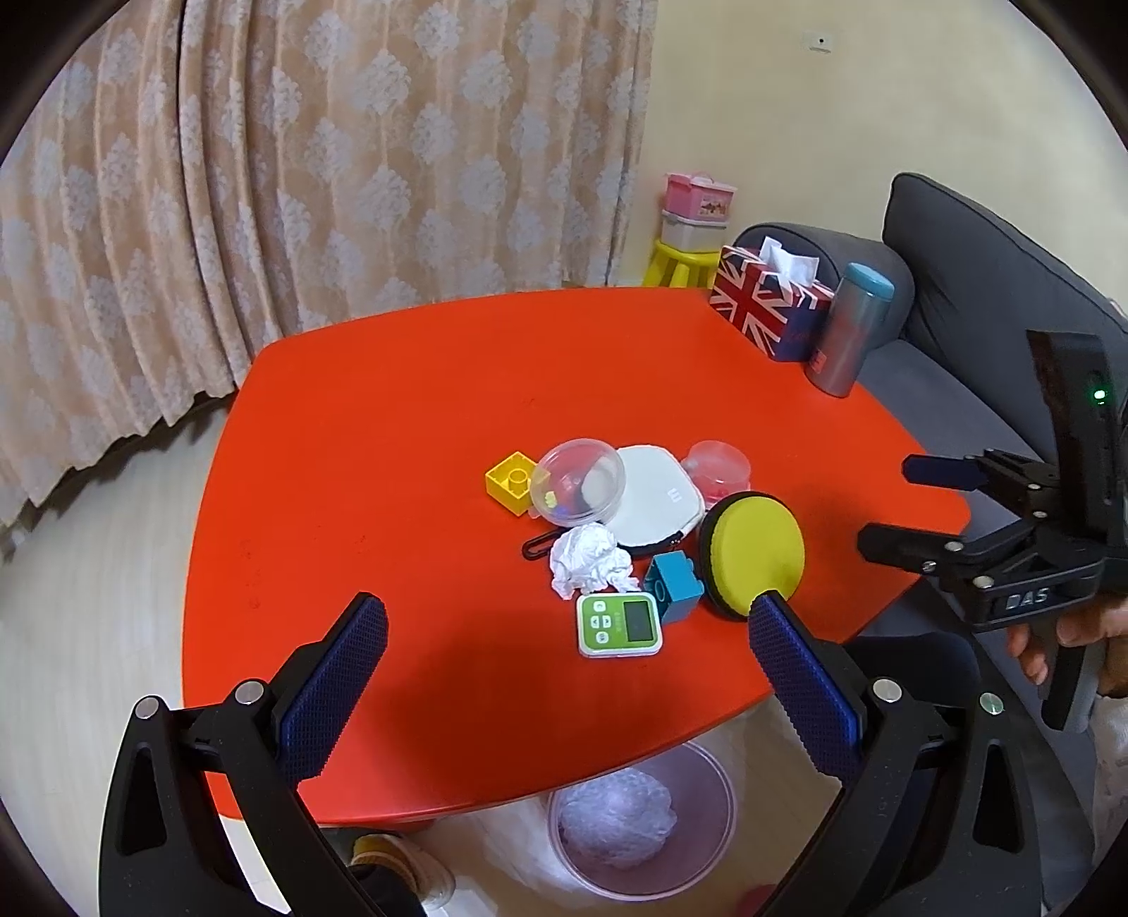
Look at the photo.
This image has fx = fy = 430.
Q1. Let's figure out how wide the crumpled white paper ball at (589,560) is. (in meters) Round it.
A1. 0.05 meters or so.

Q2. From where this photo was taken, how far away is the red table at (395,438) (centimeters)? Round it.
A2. 34 centimeters from the camera.

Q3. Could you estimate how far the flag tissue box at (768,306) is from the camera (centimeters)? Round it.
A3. It's 47 centimeters away.

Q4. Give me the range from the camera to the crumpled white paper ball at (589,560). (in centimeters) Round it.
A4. Roughly 24 centimeters.

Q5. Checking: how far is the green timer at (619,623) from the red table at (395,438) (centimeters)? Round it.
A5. About 23 centimeters.

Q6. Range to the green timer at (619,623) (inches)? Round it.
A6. Roughly 9 inches from the viewpoint.

